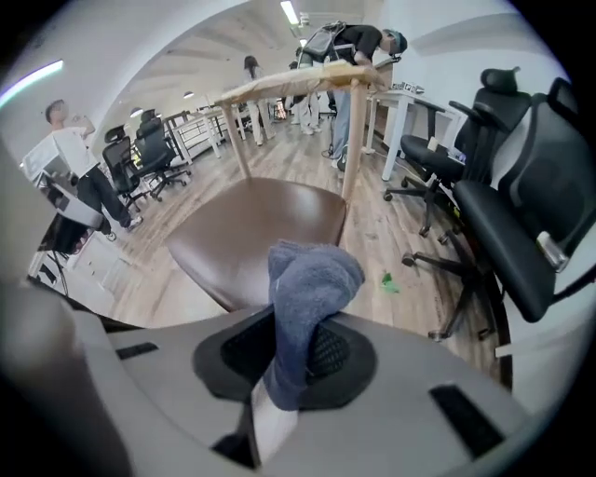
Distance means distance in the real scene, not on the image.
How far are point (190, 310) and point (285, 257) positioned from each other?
30.84 inches

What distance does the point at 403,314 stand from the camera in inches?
18.56

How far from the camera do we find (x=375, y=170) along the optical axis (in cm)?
125.3

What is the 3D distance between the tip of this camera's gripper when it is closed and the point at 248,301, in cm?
11.3

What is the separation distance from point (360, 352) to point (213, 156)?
9.670 feet

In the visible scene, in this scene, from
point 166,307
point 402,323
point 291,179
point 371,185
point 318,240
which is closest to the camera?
point 318,240

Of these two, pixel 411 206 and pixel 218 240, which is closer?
pixel 218 240

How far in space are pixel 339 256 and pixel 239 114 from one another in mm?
3854

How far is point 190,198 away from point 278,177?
0.97 meters

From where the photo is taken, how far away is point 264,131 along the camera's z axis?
289.7cm

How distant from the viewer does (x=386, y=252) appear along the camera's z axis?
26.45 inches

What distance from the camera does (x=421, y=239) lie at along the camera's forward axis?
68.5 cm

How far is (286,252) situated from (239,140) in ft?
1.41

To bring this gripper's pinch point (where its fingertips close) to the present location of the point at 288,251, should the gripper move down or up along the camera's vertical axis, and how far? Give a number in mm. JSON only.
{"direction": "up", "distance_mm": 43}

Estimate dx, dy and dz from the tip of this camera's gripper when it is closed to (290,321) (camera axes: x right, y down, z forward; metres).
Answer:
(0.007, -0.001, -0.026)

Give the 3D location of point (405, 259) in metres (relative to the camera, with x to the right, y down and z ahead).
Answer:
(0.579, 0.106, 0.594)

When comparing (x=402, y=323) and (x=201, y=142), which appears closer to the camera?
(x=402, y=323)

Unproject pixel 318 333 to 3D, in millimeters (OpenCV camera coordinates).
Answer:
(17, 58, 76)

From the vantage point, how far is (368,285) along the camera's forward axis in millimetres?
580

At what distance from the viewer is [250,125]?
3111mm

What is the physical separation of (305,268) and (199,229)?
1.033 feet

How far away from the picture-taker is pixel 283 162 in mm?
1521

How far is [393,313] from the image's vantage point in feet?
1.59

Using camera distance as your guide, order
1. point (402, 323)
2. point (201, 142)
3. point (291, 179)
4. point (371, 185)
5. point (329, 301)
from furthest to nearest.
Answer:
point (201, 142) > point (291, 179) > point (371, 185) > point (402, 323) > point (329, 301)

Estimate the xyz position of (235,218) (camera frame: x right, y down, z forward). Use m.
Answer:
(-0.129, -0.047, 0.314)

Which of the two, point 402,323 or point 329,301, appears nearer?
point 329,301

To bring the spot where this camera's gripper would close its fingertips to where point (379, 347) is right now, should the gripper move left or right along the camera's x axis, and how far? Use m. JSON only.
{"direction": "right", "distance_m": 0.047}
